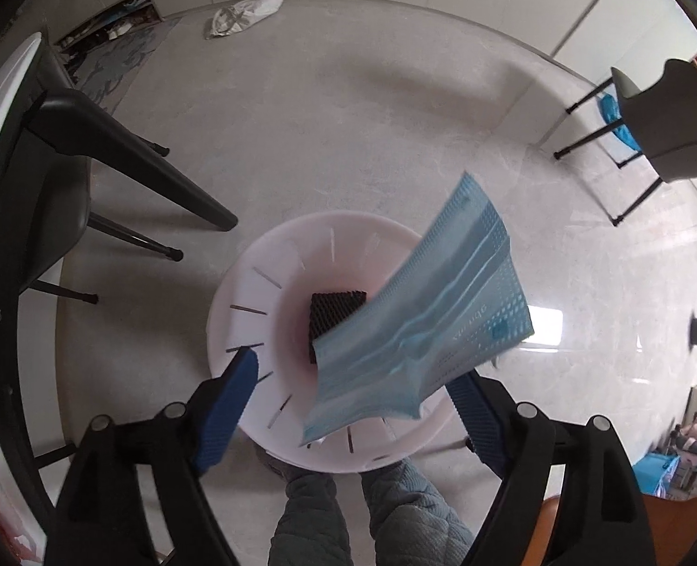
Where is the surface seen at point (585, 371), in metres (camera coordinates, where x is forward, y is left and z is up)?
(0.805, -0.928, -0.348)

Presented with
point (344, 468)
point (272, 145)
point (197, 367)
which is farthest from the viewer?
point (272, 145)

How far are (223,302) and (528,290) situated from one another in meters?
0.908

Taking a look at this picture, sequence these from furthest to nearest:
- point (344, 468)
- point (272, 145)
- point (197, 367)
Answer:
point (272, 145)
point (197, 367)
point (344, 468)

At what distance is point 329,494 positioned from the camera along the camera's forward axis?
0.569 m

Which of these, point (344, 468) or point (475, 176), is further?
point (475, 176)

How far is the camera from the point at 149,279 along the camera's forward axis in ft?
2.515

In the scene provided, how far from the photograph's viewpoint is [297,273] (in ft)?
1.229

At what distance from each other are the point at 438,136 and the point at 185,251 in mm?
904

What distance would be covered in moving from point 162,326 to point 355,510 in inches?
33.27

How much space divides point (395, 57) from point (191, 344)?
1.285m

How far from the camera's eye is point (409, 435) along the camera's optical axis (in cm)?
26.1

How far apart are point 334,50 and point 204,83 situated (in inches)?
21.60

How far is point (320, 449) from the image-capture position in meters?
0.260

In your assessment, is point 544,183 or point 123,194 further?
point 544,183

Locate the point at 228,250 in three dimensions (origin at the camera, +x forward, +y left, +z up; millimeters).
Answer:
(788, 348, 95)

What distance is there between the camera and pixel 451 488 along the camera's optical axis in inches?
29.22

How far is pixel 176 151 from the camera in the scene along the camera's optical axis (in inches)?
32.06

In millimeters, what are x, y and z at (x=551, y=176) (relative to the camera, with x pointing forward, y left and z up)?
(879, -804, 423)

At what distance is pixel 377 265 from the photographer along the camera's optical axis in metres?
0.374

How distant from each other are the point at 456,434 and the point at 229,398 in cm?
88.1

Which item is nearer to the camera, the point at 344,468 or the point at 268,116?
the point at 344,468

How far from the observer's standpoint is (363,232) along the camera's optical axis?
0.973 feet
